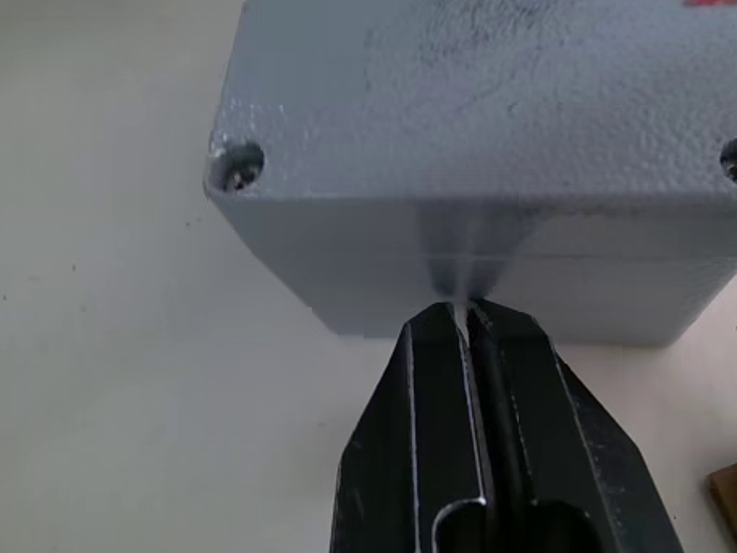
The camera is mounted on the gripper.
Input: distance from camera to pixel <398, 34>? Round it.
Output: About 9 cm.
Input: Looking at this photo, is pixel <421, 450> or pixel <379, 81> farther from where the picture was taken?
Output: Pixel <379, 81>.
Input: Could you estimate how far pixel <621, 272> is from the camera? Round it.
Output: About 9 cm.
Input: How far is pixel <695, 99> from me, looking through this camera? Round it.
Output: About 7 cm.
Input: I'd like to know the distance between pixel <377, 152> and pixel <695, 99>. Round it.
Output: About 4 cm.
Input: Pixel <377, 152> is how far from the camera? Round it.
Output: About 8 cm.
